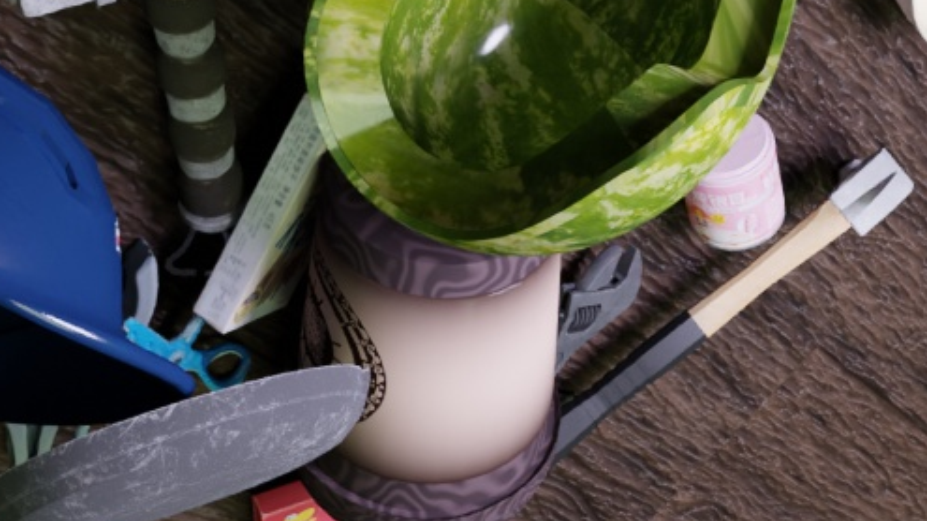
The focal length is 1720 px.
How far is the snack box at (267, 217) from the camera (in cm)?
98.9
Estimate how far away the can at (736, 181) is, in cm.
116.5
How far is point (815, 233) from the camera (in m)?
1.198
